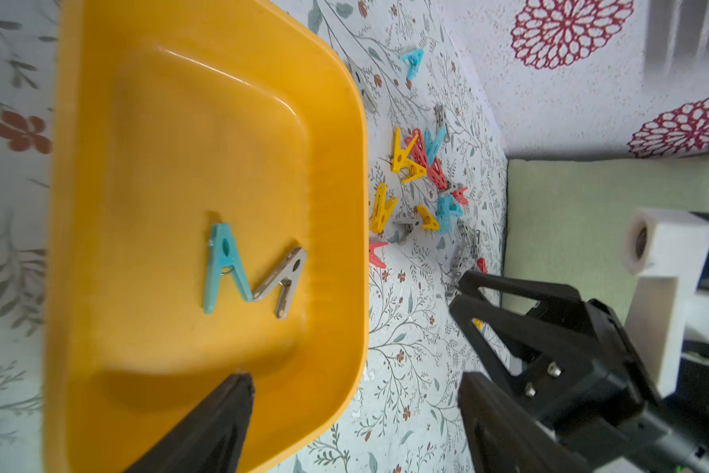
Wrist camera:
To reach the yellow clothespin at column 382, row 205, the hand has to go right.
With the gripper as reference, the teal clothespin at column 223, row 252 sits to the left.
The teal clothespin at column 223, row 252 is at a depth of eighteen centimetres.
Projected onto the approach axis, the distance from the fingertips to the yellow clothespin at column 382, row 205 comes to twenty-three centimetres.
